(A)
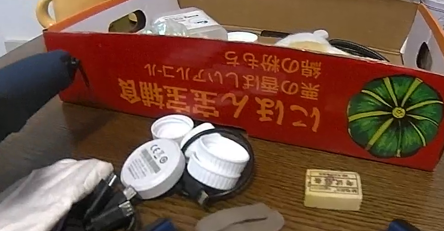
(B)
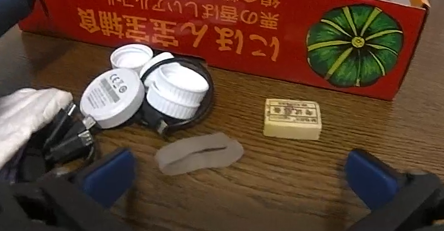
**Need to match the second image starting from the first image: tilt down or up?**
Down.

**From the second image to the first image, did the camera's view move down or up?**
Up.

